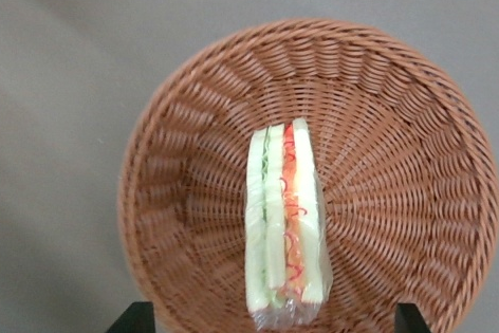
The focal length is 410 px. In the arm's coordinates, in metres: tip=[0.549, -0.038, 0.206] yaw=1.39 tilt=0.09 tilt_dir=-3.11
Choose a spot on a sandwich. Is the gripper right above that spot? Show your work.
Sandwich: pixel (281, 226)
Going straight down, the gripper lands at: (291, 248)
Gap right in the image ≈ -0.006 m
Gap up in the image ≈ 0.012 m
Image right, in the arm's axes = (cos(yaw), sin(yaw)) = (cos(1.39), sin(1.39)) = (0.180, 0.984)
Image up, in the arm's axes = (-sin(yaw), cos(yaw)) = (-0.984, 0.180)
Move = gap right × image right + gap up × image up = -0.006 × (0.180, 0.984) + 0.012 × (-0.984, 0.180) = (-0.013, -0.004) m
Target = tip + move = (0.549, -0.038) + (-0.013, -0.004) = (0.536, -0.042) m
Distance to move = √((-0.013)² + (-0.004)²) = 0.014 m
Lined up (within 0.02 m)? 0.014 < 0.02, so yes
